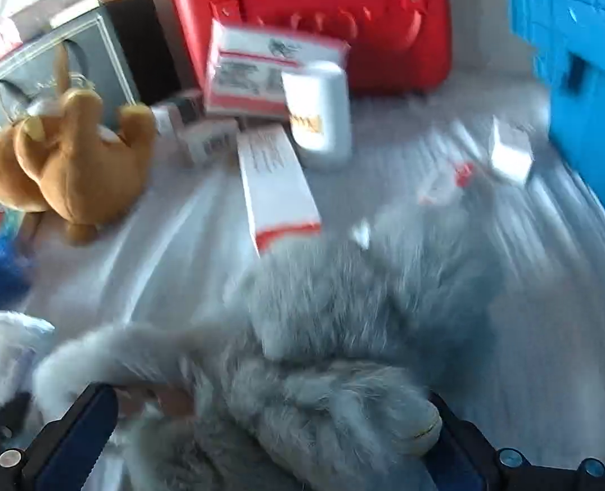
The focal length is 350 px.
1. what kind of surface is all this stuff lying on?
a shiny grey sheet
2. In this picture, how far from the camera is the grey plush toy at <306, 405> (millimetres)? No need to be exact. Digits only.
78
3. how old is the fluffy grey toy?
can't tell from a photo
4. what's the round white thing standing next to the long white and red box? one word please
bottle
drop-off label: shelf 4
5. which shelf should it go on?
shelf 4
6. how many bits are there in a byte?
eight bits
